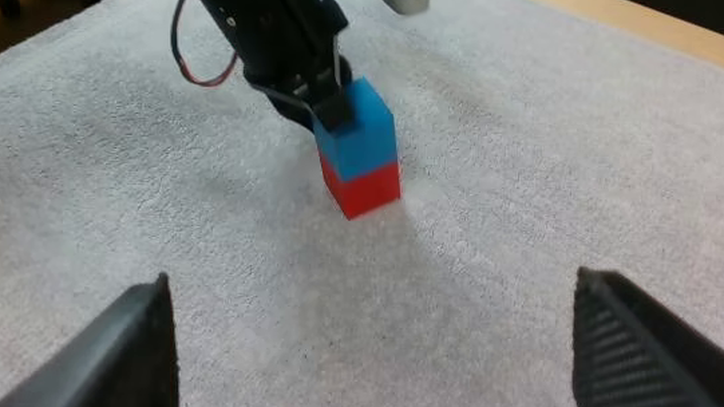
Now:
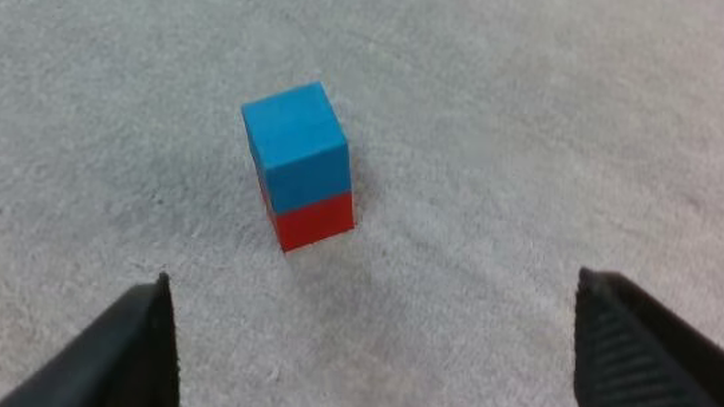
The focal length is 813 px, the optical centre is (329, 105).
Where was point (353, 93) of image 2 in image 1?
[492, 251]
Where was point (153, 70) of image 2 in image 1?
[299, 220]
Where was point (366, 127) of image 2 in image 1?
[505, 287]
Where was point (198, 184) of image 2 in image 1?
[339, 336]
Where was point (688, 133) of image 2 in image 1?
out of view
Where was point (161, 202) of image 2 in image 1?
[303, 353]
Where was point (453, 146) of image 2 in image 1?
hidden
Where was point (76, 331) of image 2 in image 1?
out of view
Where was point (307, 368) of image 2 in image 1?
out of view
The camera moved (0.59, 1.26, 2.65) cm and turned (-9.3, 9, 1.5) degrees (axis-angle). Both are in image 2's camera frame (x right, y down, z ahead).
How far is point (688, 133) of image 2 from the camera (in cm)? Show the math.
In image 1: out of view, so can't triangulate
Depth ≈ 45.9 cm
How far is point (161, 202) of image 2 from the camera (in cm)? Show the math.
In image 1: (303, 353)
Lens distortion: small
With the camera's turn undone = (303, 353) rotated by (9.3, -9, -1.5) degrees = (181, 219)
Disparity in x = 181 - 161 = 20 px
Pixels from centre = 181 - 329 = -148 px
Depth = (focal length × move right - pixels from centre × move ahead) / disparity = (813 × 0.59 - (-148) × 2.65) / 20 = (479.67 - (-392.2)) / 20 = 871.87 / 20 = 43.6 cm
